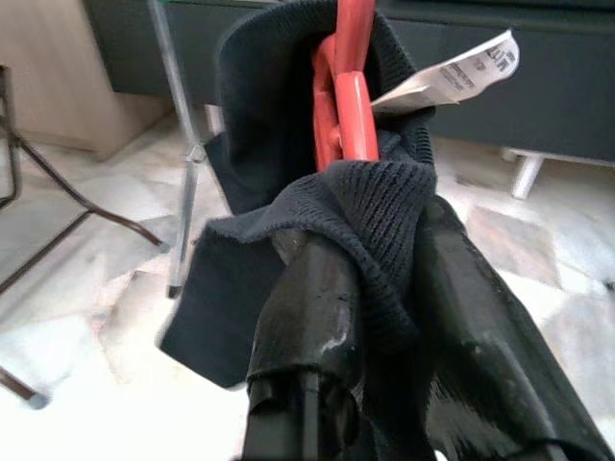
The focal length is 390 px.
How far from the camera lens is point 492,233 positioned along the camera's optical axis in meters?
1.142

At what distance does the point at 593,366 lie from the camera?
2.768 feet

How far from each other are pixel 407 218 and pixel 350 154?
2.1 centimetres

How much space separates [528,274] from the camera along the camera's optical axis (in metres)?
1.027

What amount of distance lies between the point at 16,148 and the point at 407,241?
114.6 cm

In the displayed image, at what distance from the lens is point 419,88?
86 millimetres

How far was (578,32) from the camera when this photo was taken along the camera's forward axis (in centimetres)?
87.9

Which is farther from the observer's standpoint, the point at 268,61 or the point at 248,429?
the point at 268,61

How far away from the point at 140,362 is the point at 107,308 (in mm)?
178

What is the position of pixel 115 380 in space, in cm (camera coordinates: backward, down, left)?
(-79.8, 31.1, 38.5)

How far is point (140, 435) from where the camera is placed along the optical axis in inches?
28.50

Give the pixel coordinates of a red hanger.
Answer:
(348, 107)

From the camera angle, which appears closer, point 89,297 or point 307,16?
point 307,16

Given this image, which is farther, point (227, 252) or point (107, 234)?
point (107, 234)

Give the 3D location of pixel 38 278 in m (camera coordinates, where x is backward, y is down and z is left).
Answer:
(-0.985, 0.126, 0.667)

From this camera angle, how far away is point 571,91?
0.949m

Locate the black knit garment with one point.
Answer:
(280, 144)

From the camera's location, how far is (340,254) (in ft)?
0.202
